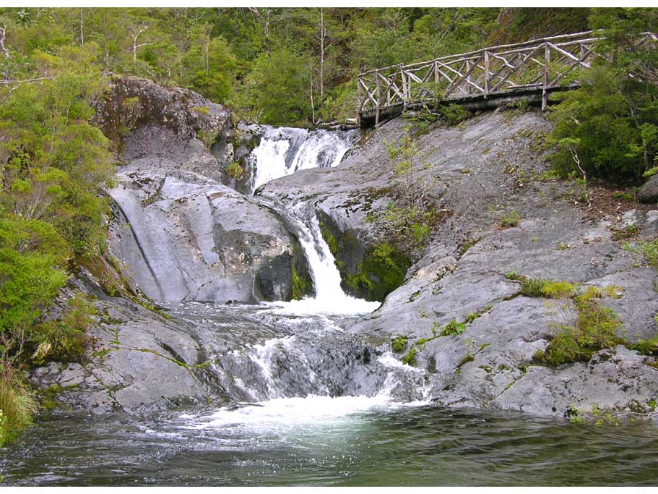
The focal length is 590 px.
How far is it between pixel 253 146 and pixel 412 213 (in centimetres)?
1003

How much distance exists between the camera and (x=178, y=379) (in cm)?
834

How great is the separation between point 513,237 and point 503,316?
345cm

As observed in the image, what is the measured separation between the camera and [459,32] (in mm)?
29709

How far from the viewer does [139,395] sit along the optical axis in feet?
25.8

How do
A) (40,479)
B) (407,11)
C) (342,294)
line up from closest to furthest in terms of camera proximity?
(40,479), (342,294), (407,11)

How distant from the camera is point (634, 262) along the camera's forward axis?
10483 mm

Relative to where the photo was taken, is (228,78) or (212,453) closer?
(212,453)

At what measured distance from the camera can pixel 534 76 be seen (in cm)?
2002

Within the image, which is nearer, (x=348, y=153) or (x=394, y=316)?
(x=394, y=316)

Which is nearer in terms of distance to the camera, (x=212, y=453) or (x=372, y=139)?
(x=212, y=453)

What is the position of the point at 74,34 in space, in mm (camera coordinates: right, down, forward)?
(-10853, -9064, 25159)

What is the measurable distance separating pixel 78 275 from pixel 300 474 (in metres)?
6.29

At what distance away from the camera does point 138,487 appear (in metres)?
4.96

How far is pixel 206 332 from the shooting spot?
32.7ft

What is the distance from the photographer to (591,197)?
527 inches

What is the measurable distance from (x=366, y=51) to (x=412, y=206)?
48.8ft

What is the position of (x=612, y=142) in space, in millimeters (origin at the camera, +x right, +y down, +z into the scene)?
(6252, -2307, 13051)

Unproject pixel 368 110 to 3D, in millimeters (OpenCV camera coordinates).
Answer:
(1460, -5021, 21743)

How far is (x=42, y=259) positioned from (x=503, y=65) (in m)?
15.0

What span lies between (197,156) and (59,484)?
1654cm

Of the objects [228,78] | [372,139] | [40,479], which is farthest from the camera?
[228,78]

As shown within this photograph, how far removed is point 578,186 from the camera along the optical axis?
13.8 metres
